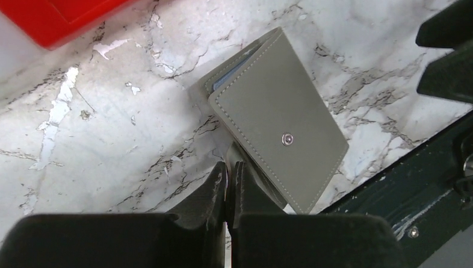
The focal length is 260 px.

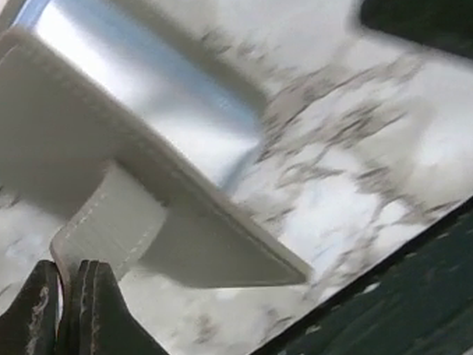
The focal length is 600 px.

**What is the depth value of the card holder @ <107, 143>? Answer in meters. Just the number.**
0.152

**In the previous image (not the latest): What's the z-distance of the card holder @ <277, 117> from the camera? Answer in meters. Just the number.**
0.156

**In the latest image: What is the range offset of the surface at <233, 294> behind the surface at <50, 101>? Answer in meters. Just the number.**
0.110

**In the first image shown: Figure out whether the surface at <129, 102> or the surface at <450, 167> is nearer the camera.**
surface at <129, 102>

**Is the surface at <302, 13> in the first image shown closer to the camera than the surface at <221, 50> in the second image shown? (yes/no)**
yes

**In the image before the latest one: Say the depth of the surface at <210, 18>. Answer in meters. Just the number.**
0.166

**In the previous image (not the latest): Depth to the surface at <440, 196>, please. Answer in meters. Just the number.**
0.266

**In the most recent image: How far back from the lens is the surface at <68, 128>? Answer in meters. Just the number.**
0.151

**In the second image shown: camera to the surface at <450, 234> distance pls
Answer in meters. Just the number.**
0.317

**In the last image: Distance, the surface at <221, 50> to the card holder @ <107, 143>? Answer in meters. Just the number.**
0.104

